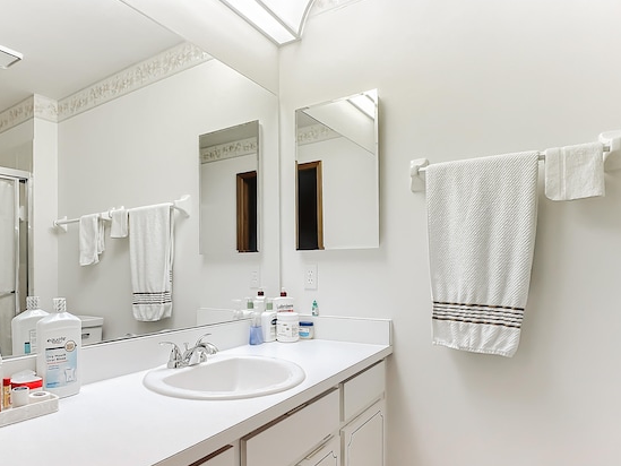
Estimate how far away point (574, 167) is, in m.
1.336
